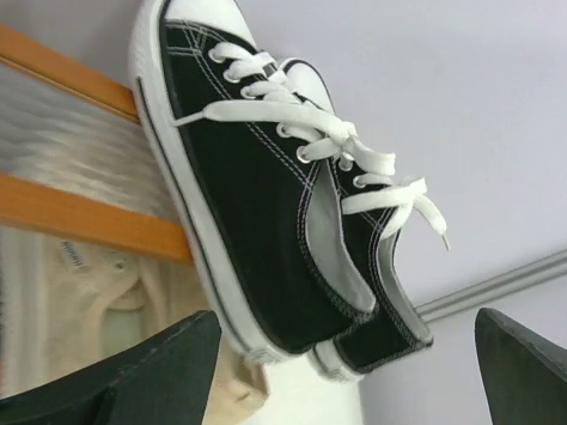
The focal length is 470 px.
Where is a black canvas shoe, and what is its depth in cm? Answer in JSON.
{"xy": [244, 152], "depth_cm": 25.3}
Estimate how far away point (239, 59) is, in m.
0.27
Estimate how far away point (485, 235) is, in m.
0.67
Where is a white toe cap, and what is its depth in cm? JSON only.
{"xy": [201, 0], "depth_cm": 29.0}
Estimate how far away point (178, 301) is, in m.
0.34
